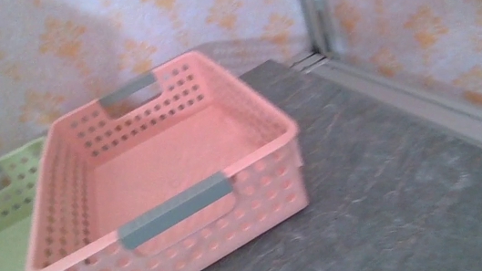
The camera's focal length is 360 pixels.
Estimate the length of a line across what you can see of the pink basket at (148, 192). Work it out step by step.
Physical size ≈ 20.7 cm
Edges: (28, 255), (274, 108)
Apparent size = √((274 − 28)² + (255 − 108)²) = 287 px
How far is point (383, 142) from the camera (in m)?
0.34
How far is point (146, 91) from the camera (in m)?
0.48
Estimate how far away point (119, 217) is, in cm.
38.1
